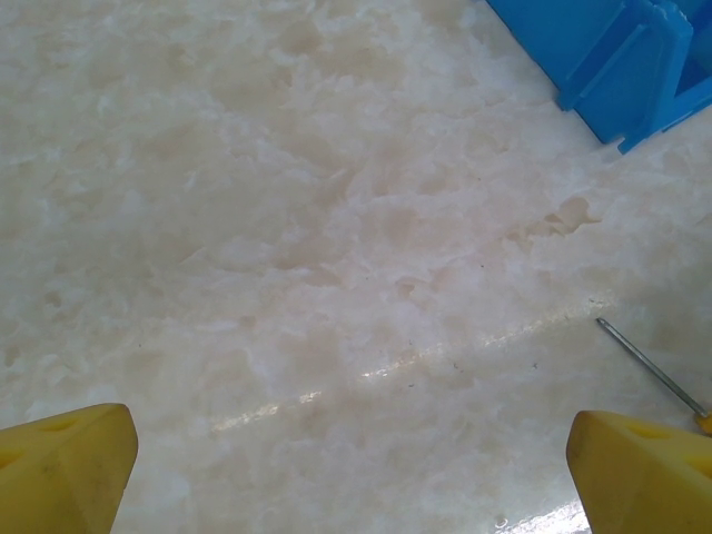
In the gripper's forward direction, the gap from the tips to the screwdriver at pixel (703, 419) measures 16.7 centimeters.
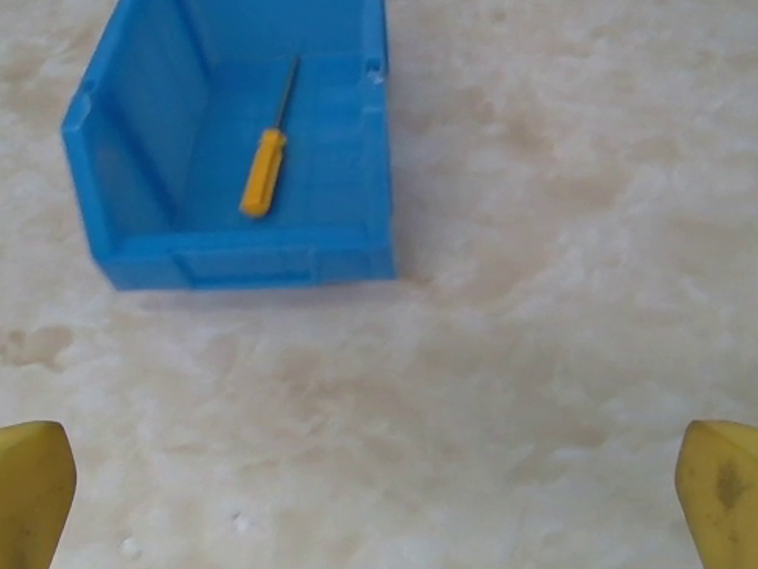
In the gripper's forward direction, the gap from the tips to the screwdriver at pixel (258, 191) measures 27.5 centimeters.
